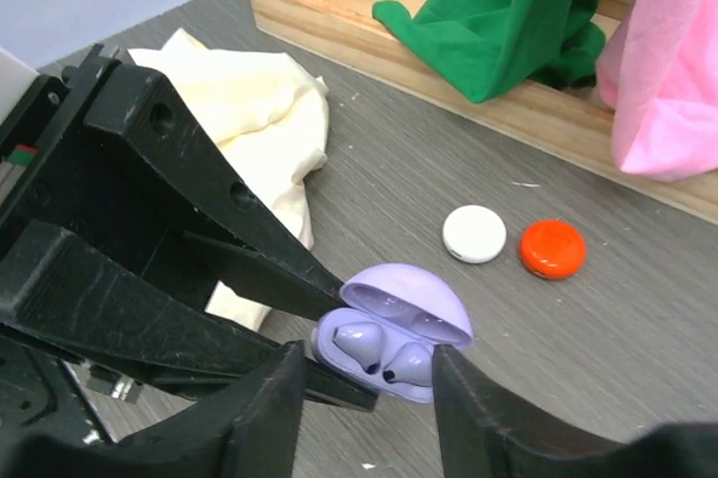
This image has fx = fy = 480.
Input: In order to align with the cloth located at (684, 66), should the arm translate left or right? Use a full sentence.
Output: In the photo, the cloth located at (684, 66) is found to the right of the gripper.
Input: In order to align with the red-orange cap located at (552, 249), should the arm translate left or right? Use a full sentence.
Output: In the photo, the red-orange cap located at (552, 249) is found to the right of the gripper.
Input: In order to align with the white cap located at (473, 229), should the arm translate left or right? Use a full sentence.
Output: In the photo, the white cap located at (473, 229) is found to the right of the gripper.
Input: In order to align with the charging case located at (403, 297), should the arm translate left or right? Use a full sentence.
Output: In the photo, the charging case is found to the right of the gripper.
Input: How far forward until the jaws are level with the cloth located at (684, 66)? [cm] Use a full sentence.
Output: The axial distance from the jaws to the cloth located at (684, 66) is 30.5 cm.
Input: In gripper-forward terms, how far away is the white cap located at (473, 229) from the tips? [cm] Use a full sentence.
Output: Counting only the direction the gripper points, the white cap located at (473, 229) is ahead of the jaw tips by 19.3 cm.
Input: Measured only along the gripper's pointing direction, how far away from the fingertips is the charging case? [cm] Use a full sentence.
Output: Measured along the approach axis, the fingertips are short of the charging case by 1.4 cm.
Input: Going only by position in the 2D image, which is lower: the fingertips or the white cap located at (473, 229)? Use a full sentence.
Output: In the 2D image, the fingertips appear lower than the white cap located at (473, 229).
